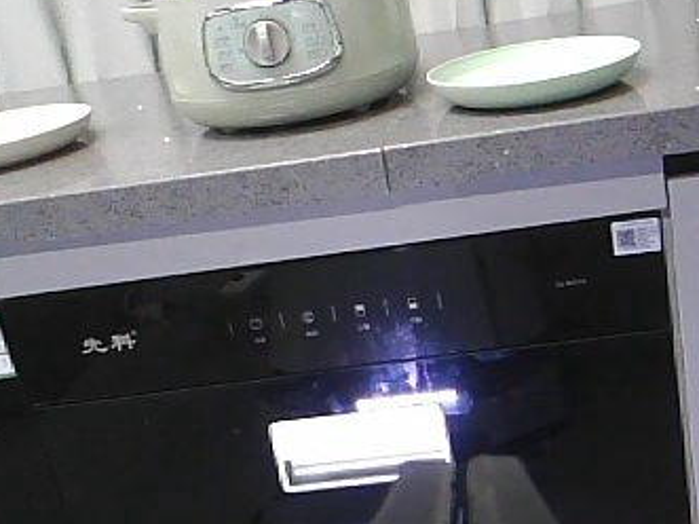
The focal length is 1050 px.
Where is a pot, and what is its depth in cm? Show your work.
Location: (309, 43)
Edges: (161, 66), (413, 26)
Size in pixels = sqrt((413 - 161)**2 + (66 - 26)**2) = 255 px
True size ~ 24.1 cm
Depth = focal length * true size / size in pixels = 1050 * 24.1 / 255 = 99.2 cm
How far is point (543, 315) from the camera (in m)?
0.92
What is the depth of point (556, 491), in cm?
99.1
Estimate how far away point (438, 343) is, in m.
0.94
